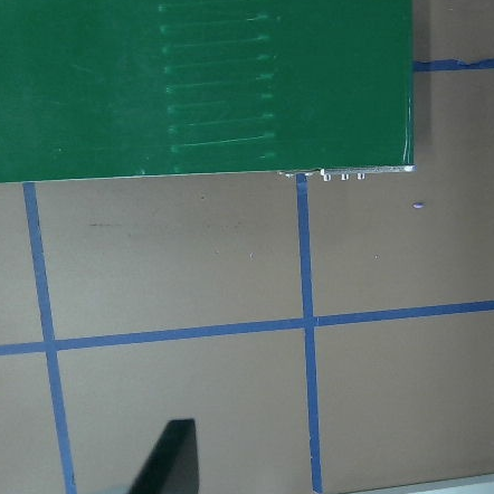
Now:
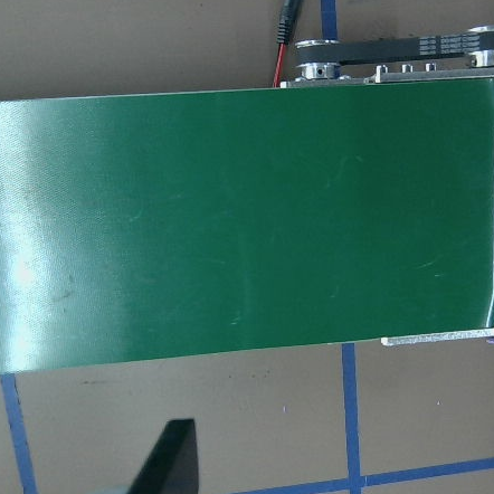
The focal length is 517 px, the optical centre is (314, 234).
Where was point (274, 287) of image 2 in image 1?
[239, 125]
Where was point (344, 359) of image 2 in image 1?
[300, 216]
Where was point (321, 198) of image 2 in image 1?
[274, 58]
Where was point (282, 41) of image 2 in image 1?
out of view
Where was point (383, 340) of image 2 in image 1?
[322, 171]
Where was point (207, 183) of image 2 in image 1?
[191, 43]
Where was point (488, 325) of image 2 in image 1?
[404, 163]
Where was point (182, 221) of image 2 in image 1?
[172, 71]
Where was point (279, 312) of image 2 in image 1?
[243, 144]
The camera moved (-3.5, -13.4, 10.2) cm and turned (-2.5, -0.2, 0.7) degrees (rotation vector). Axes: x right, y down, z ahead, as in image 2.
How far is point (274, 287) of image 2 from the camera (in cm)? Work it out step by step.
In image 1: (239, 125)
Lens distortion: small
Corrected for the turn = (239, 125) rotated by (2.5, 0.2, -0.7) degrees = (239, 102)
Shift in y = 102 - 287 = -185 px
Pixels from centre = 102 - 234 = -132 px
Depth = (focal length × move down - pixels from centre × move ahead) / shift = (517 × (-13.4) - (-132) × 10.2) / (-185) = (-6927.8 - (-1346.4)) / (-185) = -5581.4 / (-185) = 30.2 cm
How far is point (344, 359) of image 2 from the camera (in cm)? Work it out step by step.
In image 1: (300, 216)
Lens distortion: small
Corrected for the turn = (300, 216) rotated by (2.5, 0.2, -0.7) degrees = (301, 194)
Shift in y = 194 - 359 = -165 px
Pixels from centre = 194 - 234 = -40 px
Depth = (focal length × move down - pixels from centre × move ahead) / shift = (517 × (-13.4) - (-40) × 10.2) / (-165) = (-6927.8 - (-408)) / (-165) = -6519.8 / (-165) = 39.5 cm
